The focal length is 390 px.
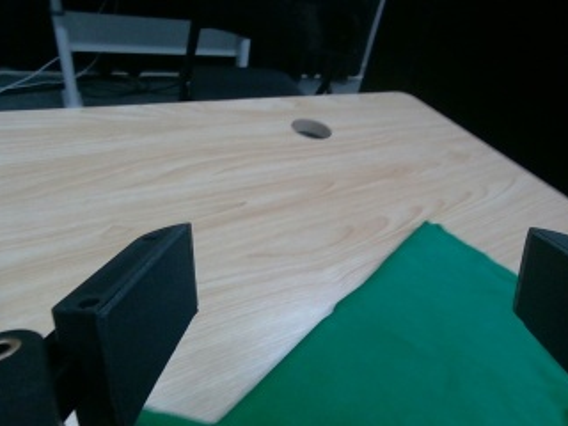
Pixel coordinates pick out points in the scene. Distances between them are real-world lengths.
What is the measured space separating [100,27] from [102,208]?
64.11 inches

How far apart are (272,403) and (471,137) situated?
48.7 cm

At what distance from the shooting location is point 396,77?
4.105 feet

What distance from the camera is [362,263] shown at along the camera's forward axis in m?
0.303

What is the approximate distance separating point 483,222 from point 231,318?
0.277 meters

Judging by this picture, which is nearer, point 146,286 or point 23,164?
point 146,286

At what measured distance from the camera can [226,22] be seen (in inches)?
34.82

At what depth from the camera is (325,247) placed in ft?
1.018

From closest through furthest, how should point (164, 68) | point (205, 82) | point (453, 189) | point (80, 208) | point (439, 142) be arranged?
point (80, 208)
point (453, 189)
point (439, 142)
point (205, 82)
point (164, 68)

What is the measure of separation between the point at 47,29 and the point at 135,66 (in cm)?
37.5

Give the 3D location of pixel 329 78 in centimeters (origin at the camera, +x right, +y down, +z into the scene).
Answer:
(13.2, -38.5, 109.8)

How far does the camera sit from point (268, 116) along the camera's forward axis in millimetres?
472

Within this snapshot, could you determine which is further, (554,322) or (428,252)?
(428,252)

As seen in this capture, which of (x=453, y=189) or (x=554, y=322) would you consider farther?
(x=453, y=189)

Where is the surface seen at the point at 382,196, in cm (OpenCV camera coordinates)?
(10.0, -1.7, 38.2)

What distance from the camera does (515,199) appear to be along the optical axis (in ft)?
1.399

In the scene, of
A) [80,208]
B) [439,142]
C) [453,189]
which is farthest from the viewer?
[439,142]

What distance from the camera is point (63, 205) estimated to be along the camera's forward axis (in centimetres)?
29.9

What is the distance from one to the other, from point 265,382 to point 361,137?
0.340 m

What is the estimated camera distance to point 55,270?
0.253 m

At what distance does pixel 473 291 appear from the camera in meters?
0.288

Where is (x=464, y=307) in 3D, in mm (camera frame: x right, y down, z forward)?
(132, 70, 272)

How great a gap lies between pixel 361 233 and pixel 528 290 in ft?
0.805
